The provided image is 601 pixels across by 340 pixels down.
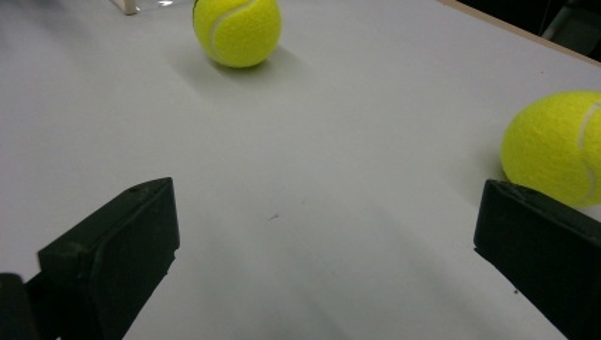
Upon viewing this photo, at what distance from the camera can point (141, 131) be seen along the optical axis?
19.8 centimetres

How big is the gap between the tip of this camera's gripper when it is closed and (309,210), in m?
0.06

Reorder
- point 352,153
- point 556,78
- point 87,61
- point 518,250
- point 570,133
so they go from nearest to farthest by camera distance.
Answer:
point 518,250 < point 570,133 < point 352,153 < point 87,61 < point 556,78

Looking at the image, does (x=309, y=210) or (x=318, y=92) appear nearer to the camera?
(x=309, y=210)

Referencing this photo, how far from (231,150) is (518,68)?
303mm

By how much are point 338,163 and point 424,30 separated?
0.24 meters

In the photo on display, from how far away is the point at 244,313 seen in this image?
0.13 meters

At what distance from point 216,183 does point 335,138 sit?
8.6 centimetres

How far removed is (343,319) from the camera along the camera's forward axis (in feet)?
0.45

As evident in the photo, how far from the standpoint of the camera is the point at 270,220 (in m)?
0.17

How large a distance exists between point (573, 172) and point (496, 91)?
14.7 centimetres

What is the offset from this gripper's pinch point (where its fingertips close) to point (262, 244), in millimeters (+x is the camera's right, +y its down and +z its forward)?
(-28, 31, 44)

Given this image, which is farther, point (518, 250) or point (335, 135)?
point (335, 135)

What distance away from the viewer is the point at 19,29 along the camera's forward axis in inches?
10.16

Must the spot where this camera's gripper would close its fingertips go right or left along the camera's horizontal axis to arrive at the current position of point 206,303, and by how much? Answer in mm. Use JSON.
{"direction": "left", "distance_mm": 50}

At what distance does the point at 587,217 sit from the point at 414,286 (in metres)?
0.10

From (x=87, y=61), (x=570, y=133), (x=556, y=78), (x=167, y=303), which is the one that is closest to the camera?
(x=167, y=303)

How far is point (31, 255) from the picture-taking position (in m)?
0.14

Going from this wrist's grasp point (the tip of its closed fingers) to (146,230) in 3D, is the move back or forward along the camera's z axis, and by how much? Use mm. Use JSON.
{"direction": "back", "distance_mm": 44}

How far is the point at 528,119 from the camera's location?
0.569 feet

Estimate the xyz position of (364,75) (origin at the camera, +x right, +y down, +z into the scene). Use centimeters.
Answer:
(5.7, -8.2, 27.0)

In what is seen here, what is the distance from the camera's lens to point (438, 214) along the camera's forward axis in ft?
0.59

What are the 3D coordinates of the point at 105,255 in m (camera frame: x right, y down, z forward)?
(-0.035, 0.016, 0.056)

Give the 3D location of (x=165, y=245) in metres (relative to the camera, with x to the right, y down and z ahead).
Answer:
(-0.034, 0.019, 0.076)

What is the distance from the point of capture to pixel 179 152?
19.0cm

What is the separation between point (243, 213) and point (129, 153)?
8.1 centimetres
